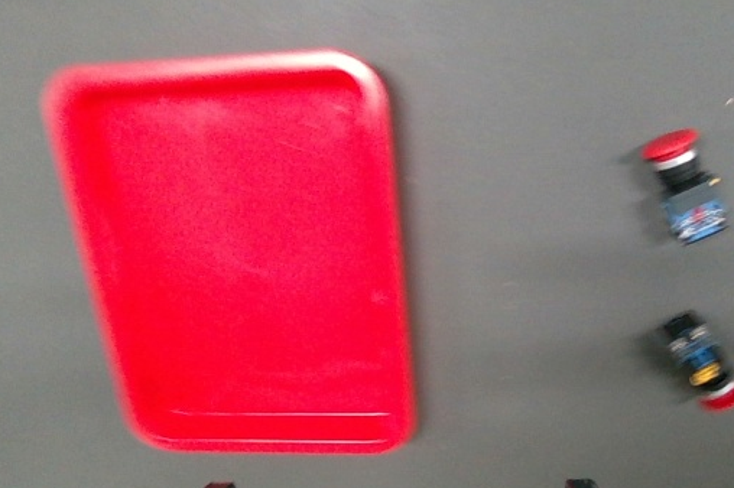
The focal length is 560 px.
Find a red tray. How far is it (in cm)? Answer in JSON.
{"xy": [230, 192], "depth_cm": 45.5}
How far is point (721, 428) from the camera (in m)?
0.477
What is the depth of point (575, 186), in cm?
42.7
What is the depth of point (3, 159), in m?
0.465
